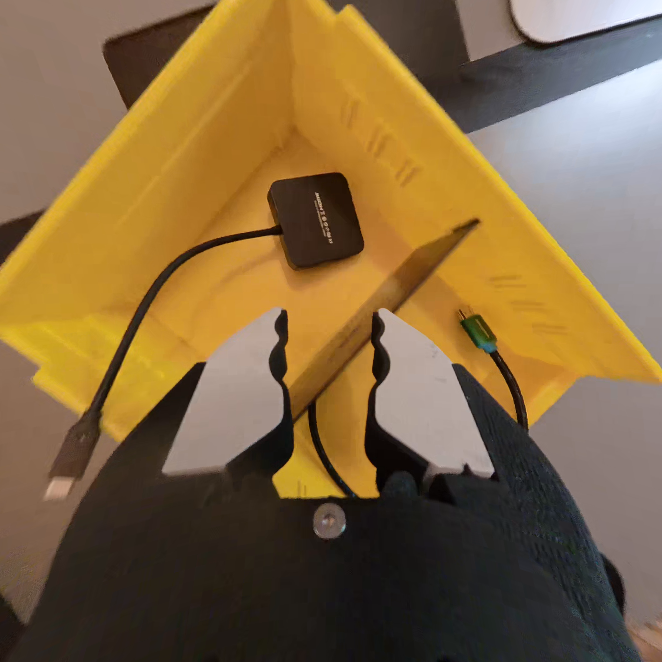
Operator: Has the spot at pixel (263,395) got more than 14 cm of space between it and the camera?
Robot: no
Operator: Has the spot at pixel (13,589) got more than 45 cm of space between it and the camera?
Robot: no
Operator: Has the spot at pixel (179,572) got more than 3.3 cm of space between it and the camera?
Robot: yes
